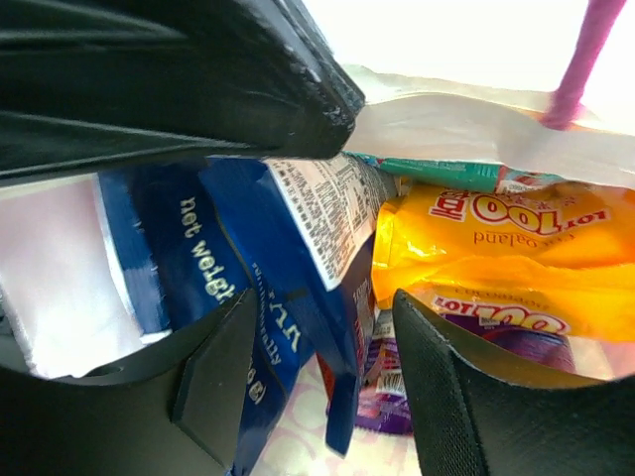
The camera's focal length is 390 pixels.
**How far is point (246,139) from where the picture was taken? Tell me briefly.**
Around 7.5 centimetres.

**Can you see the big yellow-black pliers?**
Nope.

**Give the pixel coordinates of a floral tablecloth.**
I don't see the floral tablecloth anywhere in the frame.

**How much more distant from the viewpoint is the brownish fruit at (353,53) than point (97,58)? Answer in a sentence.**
I don't see a brownish fruit.

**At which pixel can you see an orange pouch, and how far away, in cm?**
(496,249), 17.7 centimetres

